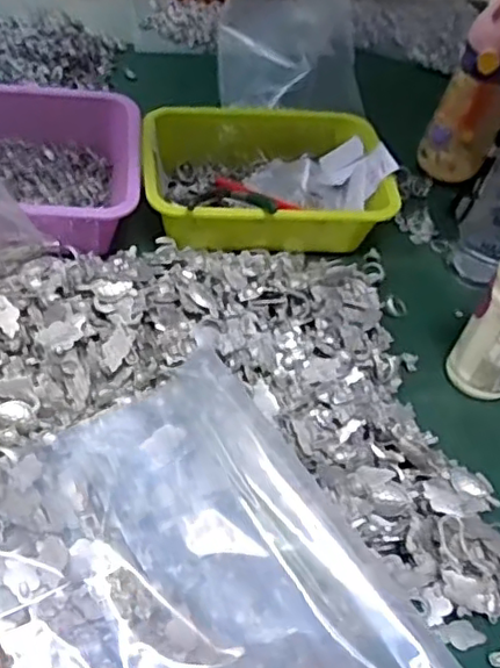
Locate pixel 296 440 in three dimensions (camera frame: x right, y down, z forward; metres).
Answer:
(0.036, 0.089, 0.562)

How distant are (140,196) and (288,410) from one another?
11.51 inches

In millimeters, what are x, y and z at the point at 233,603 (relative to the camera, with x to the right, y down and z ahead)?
(-12, 199, 485)

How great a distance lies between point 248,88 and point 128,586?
0.718m

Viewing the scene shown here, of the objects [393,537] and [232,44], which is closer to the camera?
[393,537]

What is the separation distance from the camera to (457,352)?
0.710m

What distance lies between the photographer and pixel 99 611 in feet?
1.470

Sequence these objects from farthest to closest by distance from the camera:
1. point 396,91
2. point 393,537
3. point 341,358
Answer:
point 396,91
point 341,358
point 393,537

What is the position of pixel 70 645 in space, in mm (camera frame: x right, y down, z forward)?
(-123, 214, 434)

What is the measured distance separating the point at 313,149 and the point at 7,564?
2.152ft

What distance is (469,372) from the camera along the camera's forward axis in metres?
0.691

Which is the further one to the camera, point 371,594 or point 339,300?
point 339,300

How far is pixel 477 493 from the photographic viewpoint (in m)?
0.605

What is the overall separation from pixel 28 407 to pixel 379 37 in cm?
92.5

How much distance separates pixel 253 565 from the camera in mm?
490

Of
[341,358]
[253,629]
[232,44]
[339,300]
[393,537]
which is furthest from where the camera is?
[232,44]

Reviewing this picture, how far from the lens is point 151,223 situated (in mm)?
768

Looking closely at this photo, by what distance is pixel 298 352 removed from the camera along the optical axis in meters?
0.608

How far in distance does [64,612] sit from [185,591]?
8.7 centimetres

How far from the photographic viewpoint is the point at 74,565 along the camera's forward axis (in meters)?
0.460

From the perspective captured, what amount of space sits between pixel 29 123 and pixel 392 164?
41.4 centimetres

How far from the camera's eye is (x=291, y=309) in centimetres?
67.3
